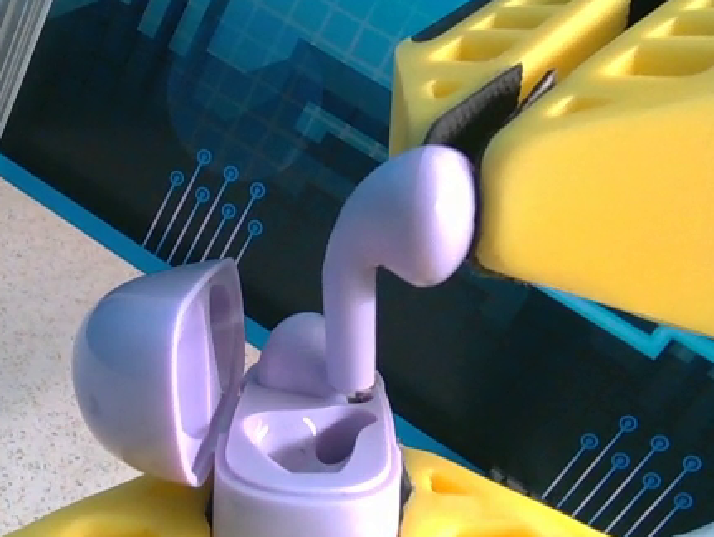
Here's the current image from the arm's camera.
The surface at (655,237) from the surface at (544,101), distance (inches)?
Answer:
0.8 inches
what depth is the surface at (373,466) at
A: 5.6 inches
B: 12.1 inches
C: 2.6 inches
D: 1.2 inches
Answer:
C
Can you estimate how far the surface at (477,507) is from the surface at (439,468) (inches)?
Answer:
0.4 inches
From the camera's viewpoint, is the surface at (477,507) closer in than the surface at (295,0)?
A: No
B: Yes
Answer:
B
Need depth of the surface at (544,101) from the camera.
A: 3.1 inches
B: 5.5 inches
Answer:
A
